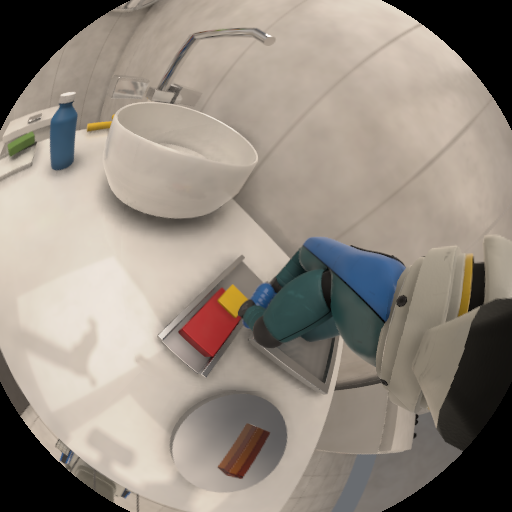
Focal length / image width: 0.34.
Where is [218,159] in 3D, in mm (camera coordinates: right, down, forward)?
(-109, -280, 437)

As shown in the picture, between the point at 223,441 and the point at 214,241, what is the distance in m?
0.357

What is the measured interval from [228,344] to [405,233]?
496 millimetres

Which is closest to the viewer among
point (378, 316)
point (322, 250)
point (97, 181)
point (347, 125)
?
point (378, 316)

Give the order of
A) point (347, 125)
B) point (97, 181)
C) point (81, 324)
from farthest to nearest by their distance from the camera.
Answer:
point (347, 125), point (97, 181), point (81, 324)

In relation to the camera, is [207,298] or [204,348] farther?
[207,298]

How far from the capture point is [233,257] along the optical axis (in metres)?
0.357

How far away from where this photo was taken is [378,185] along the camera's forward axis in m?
0.326

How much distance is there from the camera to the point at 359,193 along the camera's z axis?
1.181 feet

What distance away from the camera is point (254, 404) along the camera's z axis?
0.191 m

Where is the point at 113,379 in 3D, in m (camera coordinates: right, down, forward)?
(-0.175, 0.152, 0.119)

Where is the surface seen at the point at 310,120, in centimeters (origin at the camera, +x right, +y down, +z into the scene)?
(13.6, -33.9, 32.1)

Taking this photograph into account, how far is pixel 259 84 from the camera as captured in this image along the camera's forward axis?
12.14 inches

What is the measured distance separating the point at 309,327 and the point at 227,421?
0.699 ft

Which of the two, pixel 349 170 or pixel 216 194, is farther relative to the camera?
pixel 349 170

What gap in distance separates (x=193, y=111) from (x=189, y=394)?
1.940 ft

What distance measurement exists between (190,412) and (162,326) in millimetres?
126

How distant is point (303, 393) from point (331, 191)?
18.72 inches

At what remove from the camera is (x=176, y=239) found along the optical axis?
0.293 meters

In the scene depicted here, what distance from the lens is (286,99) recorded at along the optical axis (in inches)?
12.26

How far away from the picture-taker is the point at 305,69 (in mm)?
240

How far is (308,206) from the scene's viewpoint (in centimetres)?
44.0
